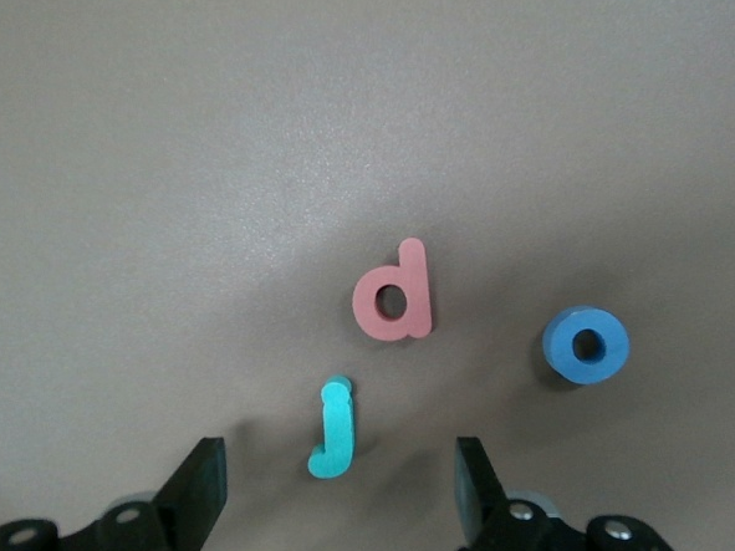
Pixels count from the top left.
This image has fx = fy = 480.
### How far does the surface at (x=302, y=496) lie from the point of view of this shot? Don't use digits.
Seven inches

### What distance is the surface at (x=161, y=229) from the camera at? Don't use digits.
Six inches

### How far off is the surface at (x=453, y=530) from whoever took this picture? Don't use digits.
Seven inches

